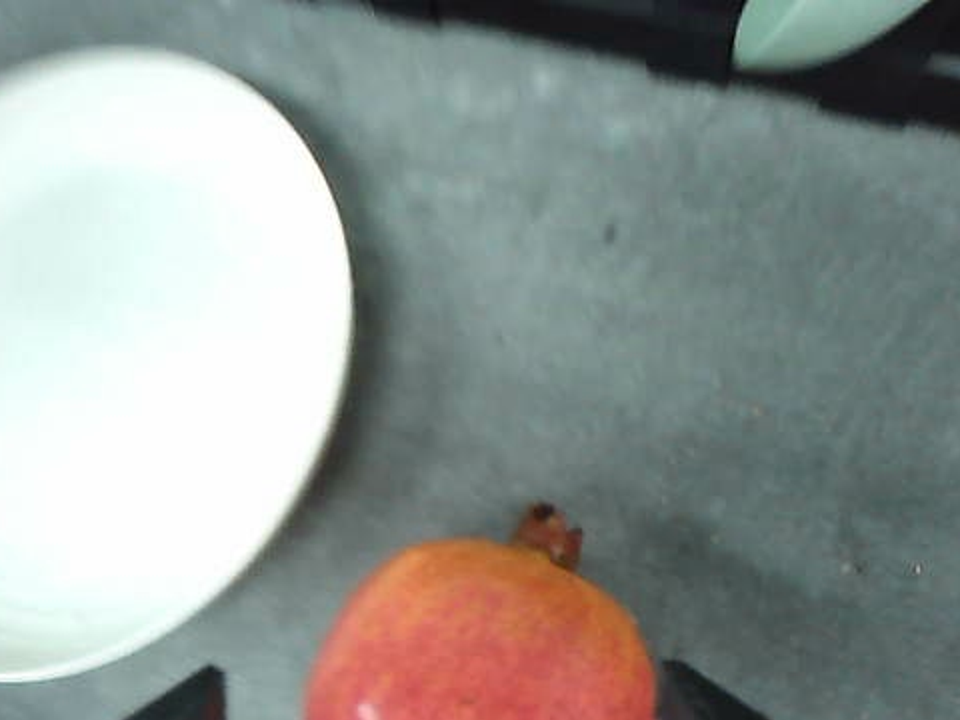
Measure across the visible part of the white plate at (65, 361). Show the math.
Physical size: about 19.7 cm
Edge pixels: (41, 680), (102, 49)
Size in the image = sqrt((102 - 41)^2 + (680 - 49)^2) = 634 px
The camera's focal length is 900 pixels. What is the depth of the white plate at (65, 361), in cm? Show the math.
Depth = focal length * physical size / size in the image = 900 * 19.7 / 634 = 28.0 cm
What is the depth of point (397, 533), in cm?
25.7
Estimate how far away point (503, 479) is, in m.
0.251
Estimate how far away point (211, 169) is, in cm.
29.2
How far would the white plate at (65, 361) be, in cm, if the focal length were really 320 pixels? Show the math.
Depth = focal length * physical size / size in the image = 320 * 19.7 / 634 = 9.9 cm
